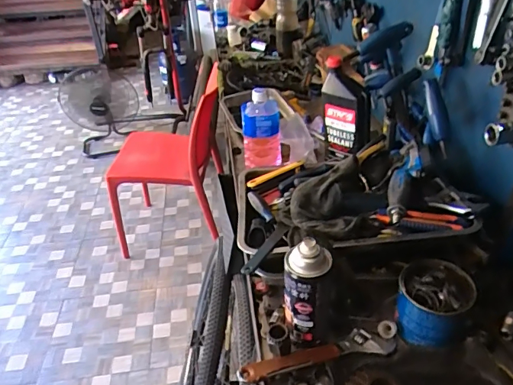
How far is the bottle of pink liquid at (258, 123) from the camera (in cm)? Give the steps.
Opposite edges: (258, 88), (263, 167)
True size ~ 17.6 cm
Size in the image = sqrt((263 - 258)**2 + (167 - 88)**2) = 79 px
Focal length ~ 440 px
Depth = focal length * true size / size in the image = 440 * 17.6 / 79 = 98.0 cm
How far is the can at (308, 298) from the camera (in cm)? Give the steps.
Opposite edges: (308, 237), (308, 346)
True size ~ 15.3 cm
Size in the image = 346 - 237 = 109 px
Depth = focal length * true size / size in the image = 440 * 15.3 / 109 = 61.8 cm
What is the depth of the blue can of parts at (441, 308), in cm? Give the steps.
Opposite edges: (436, 258), (436, 346)
True size ~ 12.9 cm
Size in the image = 346 - 258 = 88 px
Depth = focal length * true size / size in the image = 440 * 12.9 / 88 = 64.5 cm
